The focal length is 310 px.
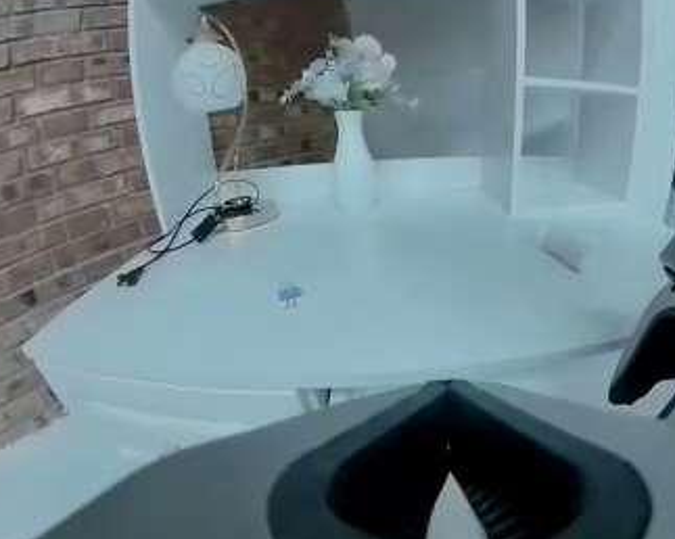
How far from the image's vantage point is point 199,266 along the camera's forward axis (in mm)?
510

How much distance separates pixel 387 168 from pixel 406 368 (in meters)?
0.576

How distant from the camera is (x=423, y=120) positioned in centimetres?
99.9

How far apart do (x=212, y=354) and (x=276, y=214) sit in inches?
16.14

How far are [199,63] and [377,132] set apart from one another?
81.8 centimetres

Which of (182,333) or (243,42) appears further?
(243,42)

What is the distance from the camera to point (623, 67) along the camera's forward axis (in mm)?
371

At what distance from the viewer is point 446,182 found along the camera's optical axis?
71.5 cm

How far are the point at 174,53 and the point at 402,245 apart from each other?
2.073 feet

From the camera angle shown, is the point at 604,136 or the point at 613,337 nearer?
the point at 613,337

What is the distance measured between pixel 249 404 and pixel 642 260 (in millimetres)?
521

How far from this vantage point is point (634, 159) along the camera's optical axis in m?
0.413

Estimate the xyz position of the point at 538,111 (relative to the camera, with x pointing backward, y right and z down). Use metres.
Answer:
(-0.664, 0.526, -0.430)

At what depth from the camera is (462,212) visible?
56.9 centimetres

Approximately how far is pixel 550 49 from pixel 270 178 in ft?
2.589

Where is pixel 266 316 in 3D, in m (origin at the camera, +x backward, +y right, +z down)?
(-0.368, -0.080, 0.052)

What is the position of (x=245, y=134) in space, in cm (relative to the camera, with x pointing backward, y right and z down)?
(-94.9, -30.0, -40.2)

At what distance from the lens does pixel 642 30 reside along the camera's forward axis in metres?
0.290

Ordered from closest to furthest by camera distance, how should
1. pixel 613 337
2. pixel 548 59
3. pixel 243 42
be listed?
1. pixel 613 337
2. pixel 548 59
3. pixel 243 42

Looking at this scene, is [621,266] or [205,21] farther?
[205,21]

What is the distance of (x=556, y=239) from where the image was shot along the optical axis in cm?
36.1

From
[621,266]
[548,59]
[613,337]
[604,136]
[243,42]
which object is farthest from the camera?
[243,42]

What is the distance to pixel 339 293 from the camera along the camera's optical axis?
15.23 inches
